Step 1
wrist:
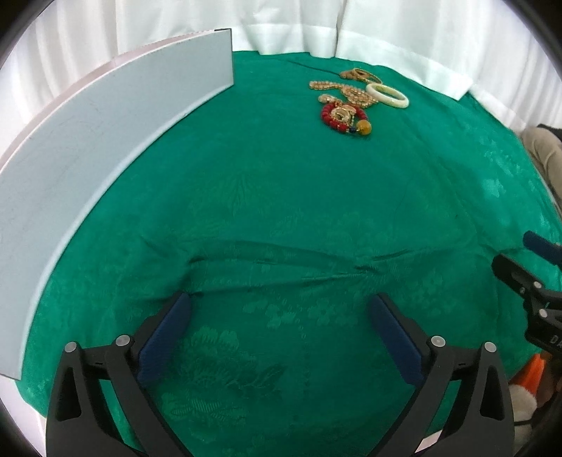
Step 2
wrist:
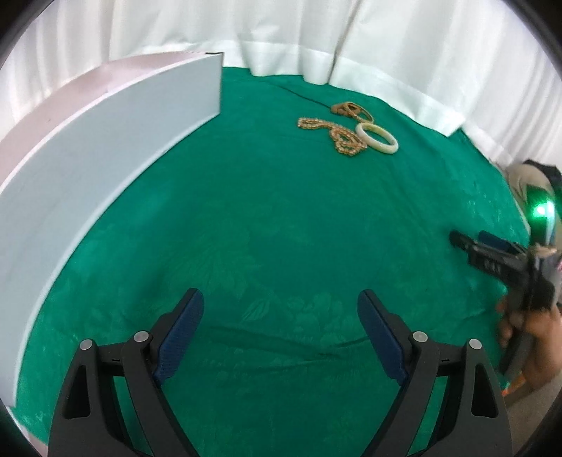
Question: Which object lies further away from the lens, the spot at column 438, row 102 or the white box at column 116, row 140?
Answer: The spot at column 438, row 102

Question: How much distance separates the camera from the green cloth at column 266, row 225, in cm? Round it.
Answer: 18 centimetres

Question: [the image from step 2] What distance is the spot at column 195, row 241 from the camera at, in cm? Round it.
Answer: 16 centimetres

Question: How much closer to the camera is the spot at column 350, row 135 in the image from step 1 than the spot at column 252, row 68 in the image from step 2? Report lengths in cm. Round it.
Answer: 21 centimetres

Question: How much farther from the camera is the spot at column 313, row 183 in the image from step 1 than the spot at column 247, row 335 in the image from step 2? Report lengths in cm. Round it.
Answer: 3 centimetres

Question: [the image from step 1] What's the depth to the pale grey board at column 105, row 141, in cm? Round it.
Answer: 13 centimetres

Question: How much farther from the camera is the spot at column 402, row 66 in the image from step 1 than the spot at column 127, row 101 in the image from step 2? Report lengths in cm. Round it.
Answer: 27 centimetres

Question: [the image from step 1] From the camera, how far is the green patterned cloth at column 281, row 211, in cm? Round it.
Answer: 14 centimetres

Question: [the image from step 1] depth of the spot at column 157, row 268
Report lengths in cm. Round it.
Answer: 11 centimetres

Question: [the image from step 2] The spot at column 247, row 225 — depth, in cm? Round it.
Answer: 18 centimetres

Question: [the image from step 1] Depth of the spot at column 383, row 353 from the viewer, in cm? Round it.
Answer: 9 centimetres

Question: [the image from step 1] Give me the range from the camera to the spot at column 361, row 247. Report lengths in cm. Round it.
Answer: 13 centimetres

